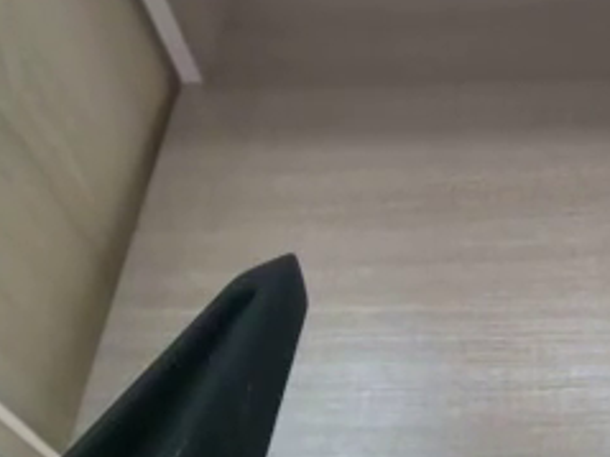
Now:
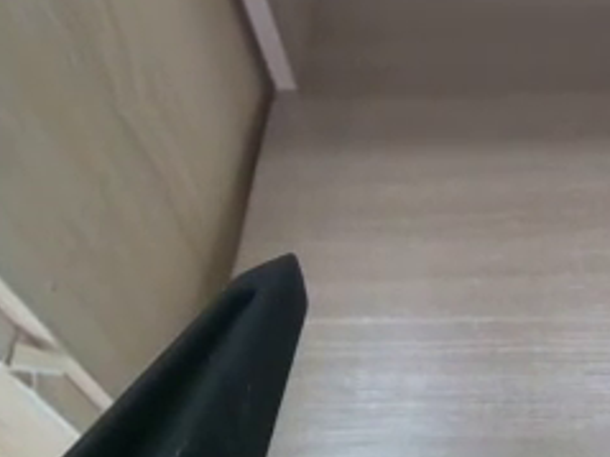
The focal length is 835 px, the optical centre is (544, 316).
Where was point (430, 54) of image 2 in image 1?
[338, 49]
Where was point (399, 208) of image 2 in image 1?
[295, 199]
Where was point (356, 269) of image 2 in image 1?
[247, 260]
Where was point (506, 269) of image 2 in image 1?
[396, 259]
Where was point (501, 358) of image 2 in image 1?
[383, 347]
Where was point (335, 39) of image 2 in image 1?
[246, 34]
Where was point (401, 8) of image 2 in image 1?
[314, 3]
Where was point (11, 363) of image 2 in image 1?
out of view
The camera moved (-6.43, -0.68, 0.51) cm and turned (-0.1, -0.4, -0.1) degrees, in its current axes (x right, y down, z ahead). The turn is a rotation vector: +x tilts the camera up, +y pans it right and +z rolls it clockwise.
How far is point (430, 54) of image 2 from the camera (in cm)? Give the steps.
Same point in image 1: (338, 49)
Lens distortion: small
Corrected for the turn = (338, 49) rotated by (0.1, 0.4, 0.1) degrees = (345, 47)
Shift in x = 345 - 430 = -85 px
Pixels from centre = 345 - 544 = -199 px
Depth = (focal length × move right - pixels from centre × move ahead) / shift = (835 × (-6.43) - (-199) × 0.51) / (-85) = (-5369.05 - (-101.49)) / (-85) = -5267.56 / (-85) = 62.0 cm
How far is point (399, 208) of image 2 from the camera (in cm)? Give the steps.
Same point in image 1: (295, 199)
Lens distortion: small
Corrected for the turn = (295, 199) rotated by (0.1, 0.4, 0.1) degrees = (301, 197)
Shift in x = 301 - 399 = -98 px
Pixels from centre = 301 - 544 = -243 px
Depth = (focal length × move right - pixels from centre × move ahead) / shift = (835 × (-6.43) - (-243) × 0.51) / (-98) = (-5369.05 - (-123.93)) / (-98) = -5245.12 / (-98) = 53.5 cm
